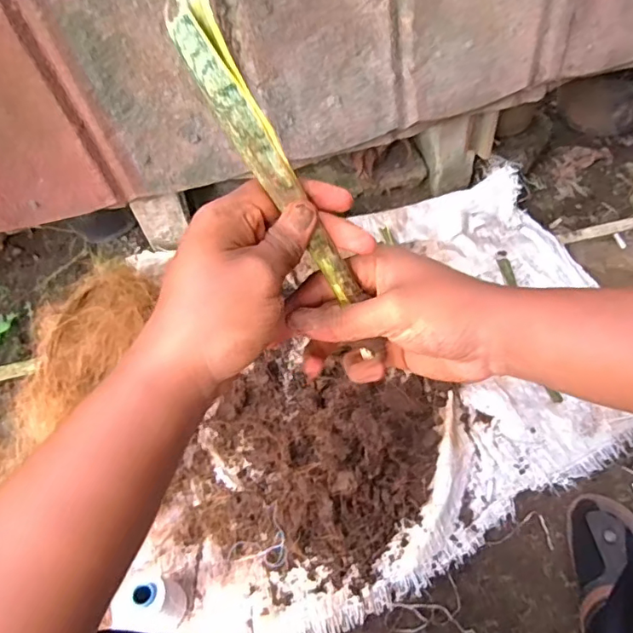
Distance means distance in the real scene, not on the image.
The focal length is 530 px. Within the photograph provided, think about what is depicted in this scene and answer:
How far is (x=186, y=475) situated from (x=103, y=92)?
1.661 feet

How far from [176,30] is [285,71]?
407mm

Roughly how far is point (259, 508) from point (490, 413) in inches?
14.19

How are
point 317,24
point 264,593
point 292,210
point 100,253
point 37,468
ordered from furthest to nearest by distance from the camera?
1. point 100,253
2. point 264,593
3. point 317,24
4. point 292,210
5. point 37,468

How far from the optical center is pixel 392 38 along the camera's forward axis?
25.07 inches

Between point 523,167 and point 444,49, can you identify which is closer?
point 444,49

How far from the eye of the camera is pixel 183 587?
684 mm

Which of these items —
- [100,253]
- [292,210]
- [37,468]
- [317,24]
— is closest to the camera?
[37,468]

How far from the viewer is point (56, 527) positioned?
0.718 ft

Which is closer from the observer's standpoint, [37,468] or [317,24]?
[37,468]

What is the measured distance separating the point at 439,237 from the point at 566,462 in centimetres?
42.5

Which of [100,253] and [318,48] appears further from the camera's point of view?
[100,253]

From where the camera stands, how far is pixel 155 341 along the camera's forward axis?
9.98 inches

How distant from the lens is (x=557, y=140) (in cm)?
103.6

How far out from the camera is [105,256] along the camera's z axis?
2.979 feet

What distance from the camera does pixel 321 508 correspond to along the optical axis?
70.5 cm

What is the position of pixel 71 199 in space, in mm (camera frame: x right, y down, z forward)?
(-316, -151, 688)

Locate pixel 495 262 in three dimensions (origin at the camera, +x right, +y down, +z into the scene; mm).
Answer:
(310, -93, 900)

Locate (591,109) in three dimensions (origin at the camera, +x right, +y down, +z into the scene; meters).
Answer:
(0.522, -0.392, 0.981)

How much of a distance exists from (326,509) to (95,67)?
60.0cm

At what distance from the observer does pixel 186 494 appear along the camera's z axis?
74.7 centimetres

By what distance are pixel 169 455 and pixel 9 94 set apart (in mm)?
506

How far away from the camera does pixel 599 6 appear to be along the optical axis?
0.673 m
